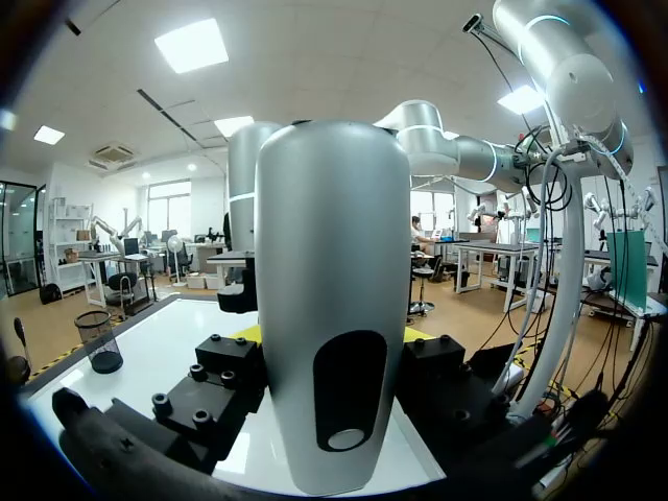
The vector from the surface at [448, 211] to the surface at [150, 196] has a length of 785 cm.
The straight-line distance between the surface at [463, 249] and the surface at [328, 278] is 346 cm.
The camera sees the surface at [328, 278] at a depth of 6 cm.
